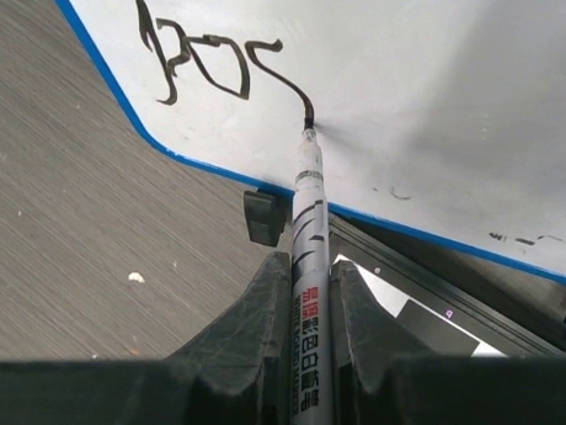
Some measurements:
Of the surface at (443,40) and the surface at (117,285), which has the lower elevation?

It's the surface at (117,285).

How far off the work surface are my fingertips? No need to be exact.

The tips are 10cm up.

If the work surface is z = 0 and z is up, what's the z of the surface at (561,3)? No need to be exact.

It's 12cm up.

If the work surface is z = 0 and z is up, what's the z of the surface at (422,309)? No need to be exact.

It's 2cm up.

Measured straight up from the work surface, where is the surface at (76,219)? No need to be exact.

Its height is 0cm.

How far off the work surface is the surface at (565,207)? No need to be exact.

It's 6cm up.

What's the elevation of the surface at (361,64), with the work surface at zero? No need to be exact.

It's 9cm up.

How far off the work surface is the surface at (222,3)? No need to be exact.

Its height is 10cm.

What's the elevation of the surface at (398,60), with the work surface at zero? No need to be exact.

Its height is 10cm.

